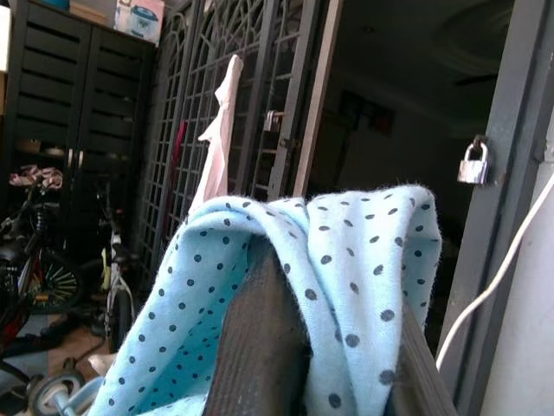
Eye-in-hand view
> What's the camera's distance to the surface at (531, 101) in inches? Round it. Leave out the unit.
24
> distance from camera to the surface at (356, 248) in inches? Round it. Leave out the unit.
3
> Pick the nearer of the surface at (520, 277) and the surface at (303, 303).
surface at (303, 303)
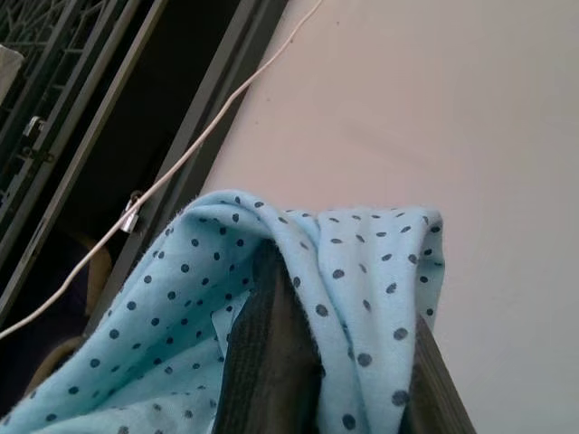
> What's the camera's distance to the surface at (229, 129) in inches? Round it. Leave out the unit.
31
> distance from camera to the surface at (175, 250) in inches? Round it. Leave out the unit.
3
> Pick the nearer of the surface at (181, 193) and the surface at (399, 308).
surface at (399, 308)
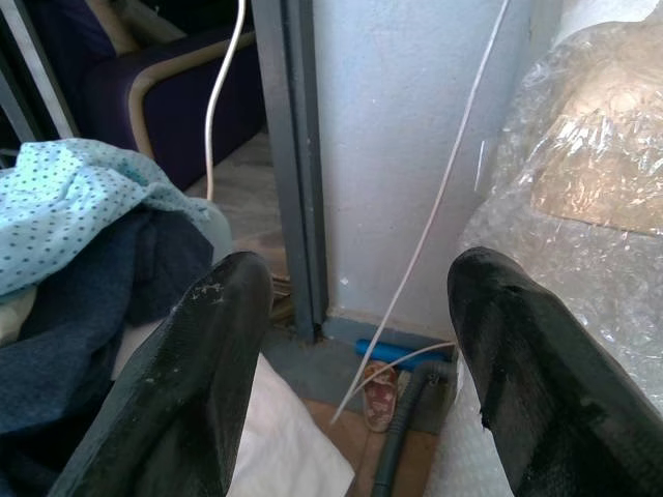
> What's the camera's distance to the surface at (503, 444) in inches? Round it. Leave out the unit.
3
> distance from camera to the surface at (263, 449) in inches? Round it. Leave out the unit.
10
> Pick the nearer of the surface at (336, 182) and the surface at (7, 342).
surface at (7, 342)
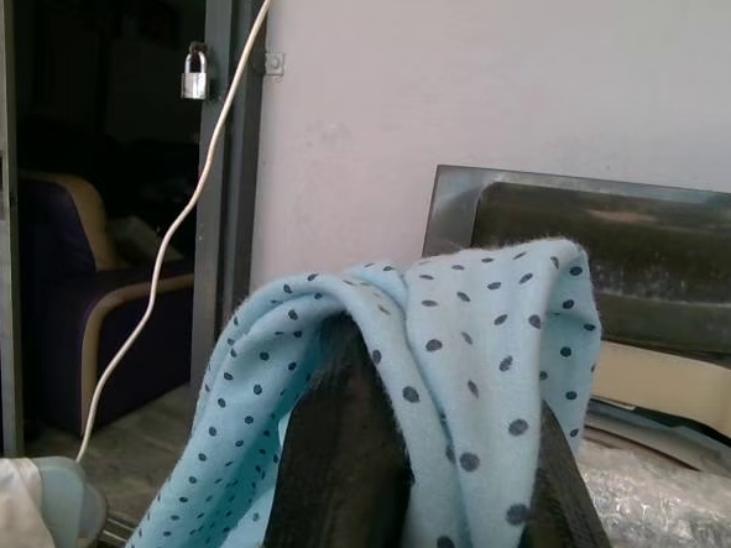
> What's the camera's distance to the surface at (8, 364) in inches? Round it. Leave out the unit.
49
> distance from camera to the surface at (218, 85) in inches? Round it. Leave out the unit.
32
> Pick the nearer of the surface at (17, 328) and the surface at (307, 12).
surface at (307, 12)
